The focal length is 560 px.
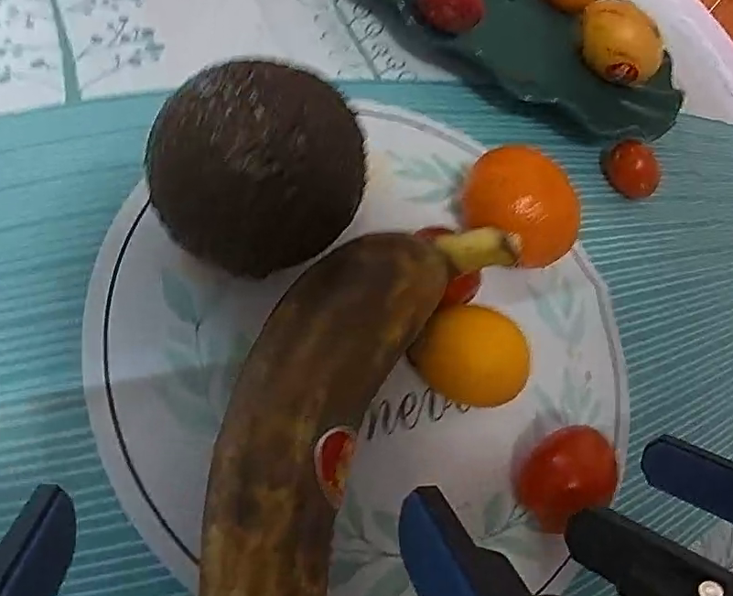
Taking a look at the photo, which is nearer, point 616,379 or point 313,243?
point 313,243

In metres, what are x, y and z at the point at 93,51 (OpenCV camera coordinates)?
(-0.103, -0.102, 0.191)

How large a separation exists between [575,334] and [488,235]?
0.254 feet

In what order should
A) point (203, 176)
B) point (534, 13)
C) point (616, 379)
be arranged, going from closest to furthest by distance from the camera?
point (203, 176) → point (616, 379) → point (534, 13)

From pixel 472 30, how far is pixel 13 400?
0.873ft

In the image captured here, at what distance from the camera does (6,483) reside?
122 millimetres

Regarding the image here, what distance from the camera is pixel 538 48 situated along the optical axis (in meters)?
0.29

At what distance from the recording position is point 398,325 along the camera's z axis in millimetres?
143

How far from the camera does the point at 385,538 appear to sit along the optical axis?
6.10 inches

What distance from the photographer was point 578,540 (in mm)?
140

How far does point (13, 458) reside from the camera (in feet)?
0.41

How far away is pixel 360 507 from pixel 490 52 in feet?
0.74

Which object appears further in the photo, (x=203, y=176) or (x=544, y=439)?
(x=544, y=439)

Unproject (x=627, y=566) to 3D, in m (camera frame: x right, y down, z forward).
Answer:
(0.072, 0.066, 0.124)

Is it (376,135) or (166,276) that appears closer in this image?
(166,276)

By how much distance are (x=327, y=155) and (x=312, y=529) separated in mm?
91

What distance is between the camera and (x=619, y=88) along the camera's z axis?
0.984ft

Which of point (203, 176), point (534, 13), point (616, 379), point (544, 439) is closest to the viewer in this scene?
point (203, 176)

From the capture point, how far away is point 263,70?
137mm

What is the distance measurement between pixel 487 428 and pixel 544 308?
57mm

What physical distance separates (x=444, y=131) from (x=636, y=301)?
0.11 meters

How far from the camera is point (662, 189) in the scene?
0.29 meters

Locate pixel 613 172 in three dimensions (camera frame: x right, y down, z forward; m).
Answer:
(0.126, -0.063, 0.258)
